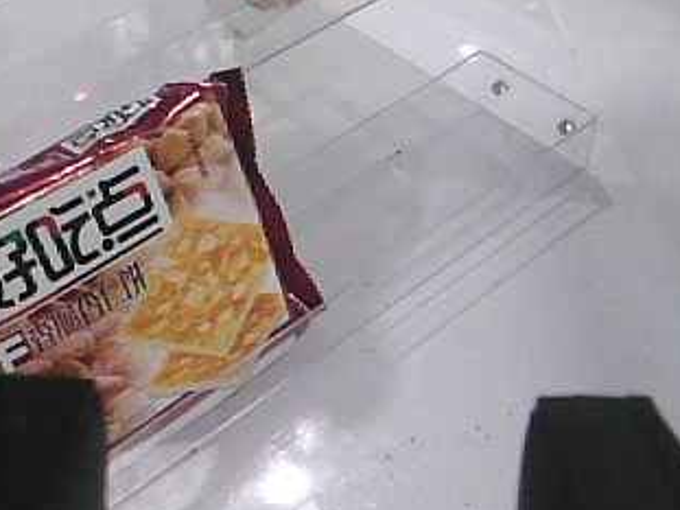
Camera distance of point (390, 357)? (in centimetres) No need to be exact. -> I'd estimate 46 cm.
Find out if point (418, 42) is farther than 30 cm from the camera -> Yes
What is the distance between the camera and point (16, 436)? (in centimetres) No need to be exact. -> 10 cm, roughly.
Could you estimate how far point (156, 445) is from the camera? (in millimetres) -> Somewhere near 435 mm.
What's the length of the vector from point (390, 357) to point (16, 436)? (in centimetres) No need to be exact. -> Just about 37 cm.
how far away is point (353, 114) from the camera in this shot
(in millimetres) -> Somewhere near 577 mm.
